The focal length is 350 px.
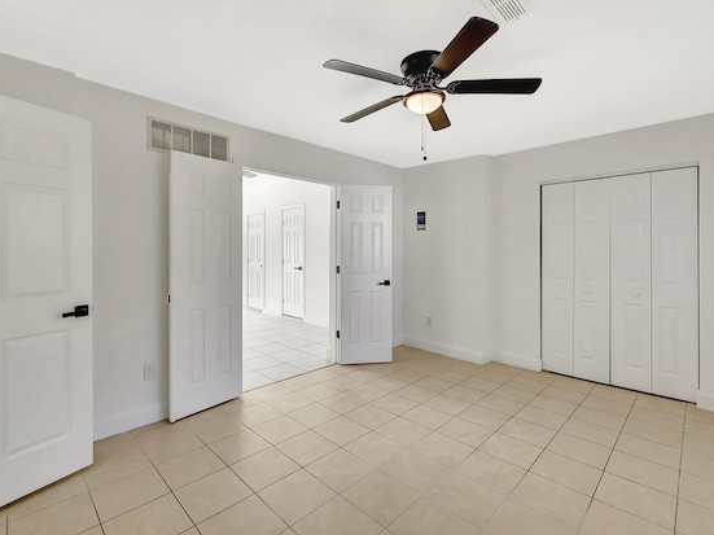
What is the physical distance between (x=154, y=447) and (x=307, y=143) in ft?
10.2

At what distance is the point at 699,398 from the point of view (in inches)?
125

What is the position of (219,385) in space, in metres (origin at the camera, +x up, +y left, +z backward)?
(-1.04, 1.22, -3.05)

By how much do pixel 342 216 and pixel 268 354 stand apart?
2084 mm

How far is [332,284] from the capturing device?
430 centimetres

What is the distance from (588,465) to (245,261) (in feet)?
22.9

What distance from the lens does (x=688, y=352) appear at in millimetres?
3251

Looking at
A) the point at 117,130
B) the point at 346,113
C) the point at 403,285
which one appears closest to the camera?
the point at 117,130

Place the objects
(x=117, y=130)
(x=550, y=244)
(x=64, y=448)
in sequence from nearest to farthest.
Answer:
(x=64, y=448) < (x=117, y=130) < (x=550, y=244)

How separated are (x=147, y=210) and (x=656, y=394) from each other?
16.0 feet

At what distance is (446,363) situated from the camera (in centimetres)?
434

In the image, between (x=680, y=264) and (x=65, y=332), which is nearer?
(x=65, y=332)

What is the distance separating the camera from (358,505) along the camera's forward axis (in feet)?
6.24

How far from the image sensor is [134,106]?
8.51 ft

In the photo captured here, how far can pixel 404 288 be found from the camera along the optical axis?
5097 mm

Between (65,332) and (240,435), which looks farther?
(240,435)

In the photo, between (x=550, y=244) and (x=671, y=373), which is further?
(x=550, y=244)

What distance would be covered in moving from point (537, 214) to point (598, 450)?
8.18 ft

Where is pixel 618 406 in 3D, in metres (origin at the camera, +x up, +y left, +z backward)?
(-1.25, -2.36, -3.22)

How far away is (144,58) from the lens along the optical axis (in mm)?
2137

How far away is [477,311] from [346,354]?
171cm

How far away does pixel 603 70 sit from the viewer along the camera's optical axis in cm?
233

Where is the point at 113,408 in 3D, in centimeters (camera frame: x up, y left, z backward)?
(-105, 182, -254)
